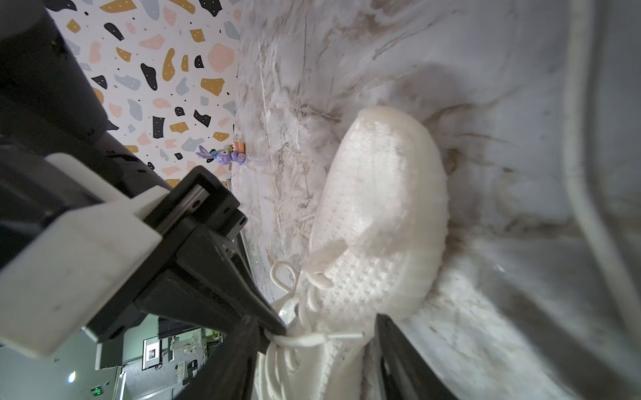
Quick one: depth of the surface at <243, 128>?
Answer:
0.480 meters
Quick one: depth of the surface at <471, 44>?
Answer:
0.098 meters
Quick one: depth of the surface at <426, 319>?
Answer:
0.120 meters
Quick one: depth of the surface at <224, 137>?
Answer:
0.638 meters
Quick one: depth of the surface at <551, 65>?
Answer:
0.077 meters
